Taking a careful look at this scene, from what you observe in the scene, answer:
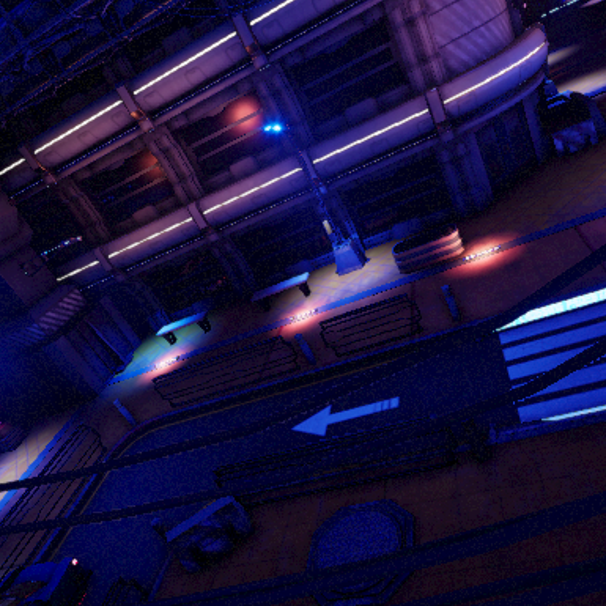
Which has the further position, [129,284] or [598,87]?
[598,87]

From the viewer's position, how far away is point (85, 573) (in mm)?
10388

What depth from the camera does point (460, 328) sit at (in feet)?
42.4

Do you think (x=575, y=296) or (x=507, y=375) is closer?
(x=507, y=375)

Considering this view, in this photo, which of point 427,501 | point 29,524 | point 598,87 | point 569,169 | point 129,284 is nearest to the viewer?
point 29,524

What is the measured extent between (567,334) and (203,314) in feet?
46.9

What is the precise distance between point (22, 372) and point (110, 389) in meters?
3.71

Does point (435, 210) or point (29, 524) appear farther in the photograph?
point (435, 210)

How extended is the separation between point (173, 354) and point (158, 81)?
10185 millimetres

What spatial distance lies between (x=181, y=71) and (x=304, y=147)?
4825 millimetres

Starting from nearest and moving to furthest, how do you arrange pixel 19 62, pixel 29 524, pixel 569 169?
pixel 29 524 → pixel 19 62 → pixel 569 169

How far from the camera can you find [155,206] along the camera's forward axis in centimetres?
2182

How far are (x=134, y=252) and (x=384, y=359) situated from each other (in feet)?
42.6

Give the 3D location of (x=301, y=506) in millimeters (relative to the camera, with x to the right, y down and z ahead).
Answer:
(-20, 4190, 10081)

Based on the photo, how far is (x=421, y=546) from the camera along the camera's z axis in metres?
1.48

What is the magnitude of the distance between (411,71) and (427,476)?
13638 millimetres

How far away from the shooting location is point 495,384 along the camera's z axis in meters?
10.8

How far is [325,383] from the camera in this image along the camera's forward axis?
14.0 metres

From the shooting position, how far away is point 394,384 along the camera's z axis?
12.5 meters

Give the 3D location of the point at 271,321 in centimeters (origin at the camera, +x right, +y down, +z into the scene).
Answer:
(-116, 78, 1913)

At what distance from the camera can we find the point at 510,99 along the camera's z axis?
17.4 m

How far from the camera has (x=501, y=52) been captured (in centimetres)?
1702

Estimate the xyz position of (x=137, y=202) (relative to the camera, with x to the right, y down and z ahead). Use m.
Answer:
(-6.99, -4.20, 22.17)
